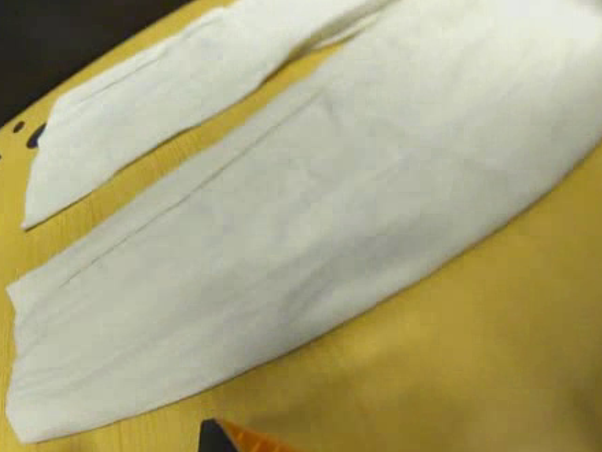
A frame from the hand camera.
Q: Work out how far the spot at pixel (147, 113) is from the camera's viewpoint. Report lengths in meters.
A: About 0.374 m.
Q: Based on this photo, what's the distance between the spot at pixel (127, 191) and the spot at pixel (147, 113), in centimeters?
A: About 11.0 cm.
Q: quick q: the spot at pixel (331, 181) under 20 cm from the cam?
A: No.
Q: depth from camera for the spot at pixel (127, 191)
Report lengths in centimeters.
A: About 31.0 cm.
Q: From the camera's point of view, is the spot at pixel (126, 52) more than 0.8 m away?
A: No.
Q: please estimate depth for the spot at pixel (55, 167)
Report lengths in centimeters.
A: About 37.2 cm.
